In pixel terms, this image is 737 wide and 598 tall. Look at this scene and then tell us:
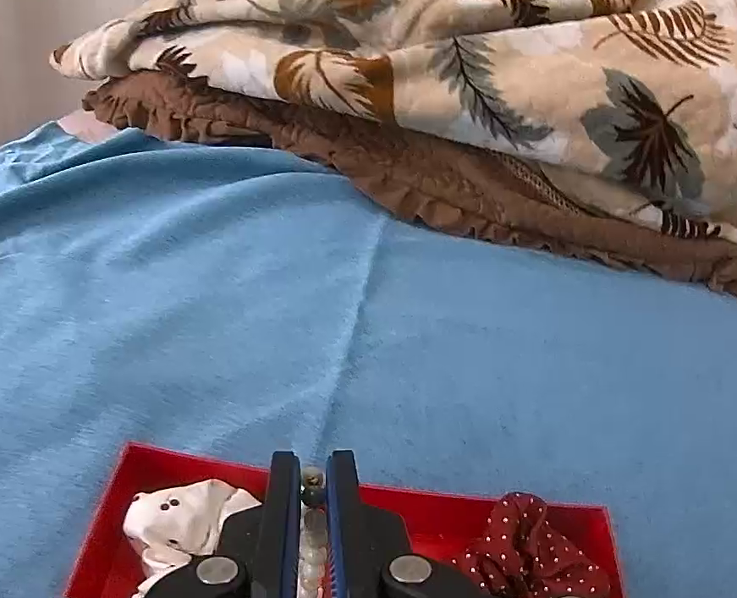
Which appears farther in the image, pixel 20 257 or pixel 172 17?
pixel 172 17

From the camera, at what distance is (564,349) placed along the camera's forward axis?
0.378 meters

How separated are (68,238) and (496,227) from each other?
1.314ft

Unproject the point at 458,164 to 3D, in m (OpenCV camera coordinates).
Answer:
(0.088, -0.131, 0.490)

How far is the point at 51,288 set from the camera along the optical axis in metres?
0.346

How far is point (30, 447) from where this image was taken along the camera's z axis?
0.772 ft

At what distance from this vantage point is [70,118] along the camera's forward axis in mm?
632

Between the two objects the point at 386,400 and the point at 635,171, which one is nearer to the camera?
the point at 386,400

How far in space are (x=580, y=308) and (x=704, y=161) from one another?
0.660 ft

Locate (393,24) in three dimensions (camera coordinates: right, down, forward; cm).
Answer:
(3.1, -27.2, 46.6)

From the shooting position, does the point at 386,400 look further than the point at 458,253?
No

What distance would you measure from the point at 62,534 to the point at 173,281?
0.216 meters

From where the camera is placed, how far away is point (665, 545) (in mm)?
247

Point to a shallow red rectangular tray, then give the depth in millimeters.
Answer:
[445,521], 228 millimeters

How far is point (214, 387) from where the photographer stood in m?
0.297

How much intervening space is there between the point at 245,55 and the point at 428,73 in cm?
18.2

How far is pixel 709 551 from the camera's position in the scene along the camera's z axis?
0.798 feet

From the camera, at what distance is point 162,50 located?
0.521 metres

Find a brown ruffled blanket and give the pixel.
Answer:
[445,188]

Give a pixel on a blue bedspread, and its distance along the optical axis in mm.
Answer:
(149,339), 319 mm
